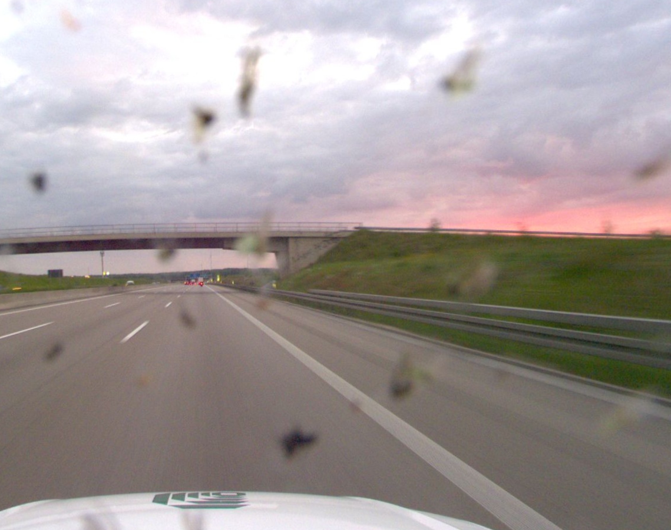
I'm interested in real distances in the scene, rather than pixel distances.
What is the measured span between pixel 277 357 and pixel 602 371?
5.04 metres

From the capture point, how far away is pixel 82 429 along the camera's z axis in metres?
5.28

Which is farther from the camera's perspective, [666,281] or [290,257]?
[290,257]

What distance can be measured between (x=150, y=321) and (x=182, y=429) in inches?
596

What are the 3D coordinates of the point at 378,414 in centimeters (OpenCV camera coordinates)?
(39, 163, 656)

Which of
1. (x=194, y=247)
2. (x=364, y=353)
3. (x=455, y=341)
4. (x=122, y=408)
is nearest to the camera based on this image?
(x=122, y=408)

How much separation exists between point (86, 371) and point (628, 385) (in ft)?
25.1

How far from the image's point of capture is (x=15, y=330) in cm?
1557

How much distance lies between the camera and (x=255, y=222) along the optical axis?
66259mm

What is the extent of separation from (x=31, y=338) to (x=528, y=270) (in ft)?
50.9

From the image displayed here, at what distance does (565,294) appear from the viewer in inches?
673

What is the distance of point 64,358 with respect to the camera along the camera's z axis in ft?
33.4

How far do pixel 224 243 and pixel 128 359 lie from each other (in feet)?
189

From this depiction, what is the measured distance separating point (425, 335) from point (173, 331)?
6.82 m

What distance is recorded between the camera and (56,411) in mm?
5976

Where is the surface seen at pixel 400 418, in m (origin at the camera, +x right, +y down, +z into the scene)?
(0.61, 1.63, 6.48)

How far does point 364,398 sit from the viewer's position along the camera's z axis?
24.2 ft

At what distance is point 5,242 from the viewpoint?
5901 cm

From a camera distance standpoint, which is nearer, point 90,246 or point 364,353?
point 364,353

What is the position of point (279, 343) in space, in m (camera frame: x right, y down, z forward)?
(-1.40, 1.80, 13.33)

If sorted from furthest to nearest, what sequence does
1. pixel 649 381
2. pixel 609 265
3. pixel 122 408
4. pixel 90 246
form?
pixel 90 246, pixel 609 265, pixel 649 381, pixel 122 408

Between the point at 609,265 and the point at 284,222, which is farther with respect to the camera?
the point at 284,222

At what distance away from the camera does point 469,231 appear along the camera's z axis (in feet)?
234
